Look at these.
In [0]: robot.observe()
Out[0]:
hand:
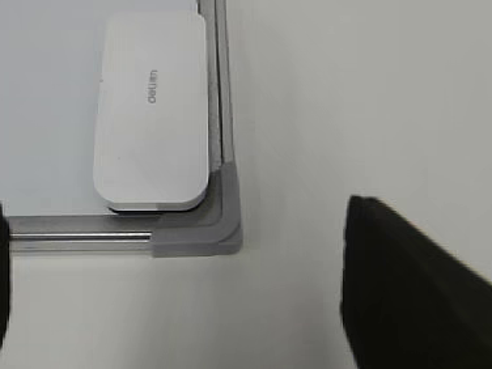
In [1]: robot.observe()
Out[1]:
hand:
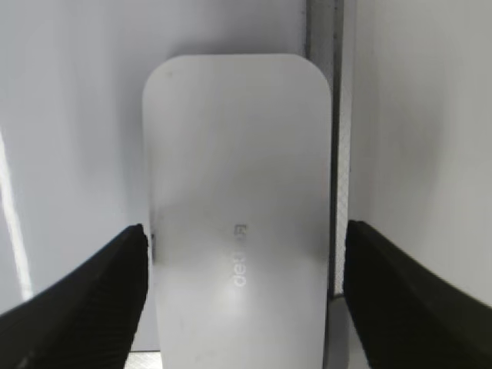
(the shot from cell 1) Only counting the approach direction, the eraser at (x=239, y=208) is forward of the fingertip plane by 1.6 cm.
